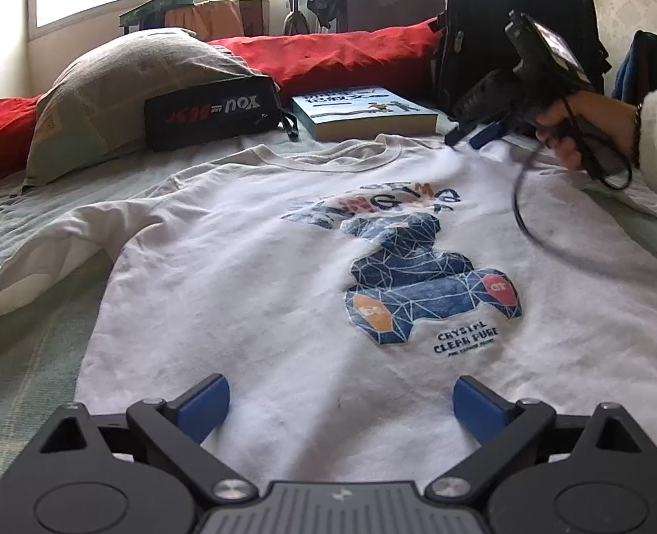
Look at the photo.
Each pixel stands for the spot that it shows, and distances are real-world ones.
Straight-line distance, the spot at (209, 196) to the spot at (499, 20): 24.5 inches.
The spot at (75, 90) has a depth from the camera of 19.0 inches.
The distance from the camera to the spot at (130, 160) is 18.8 inches.
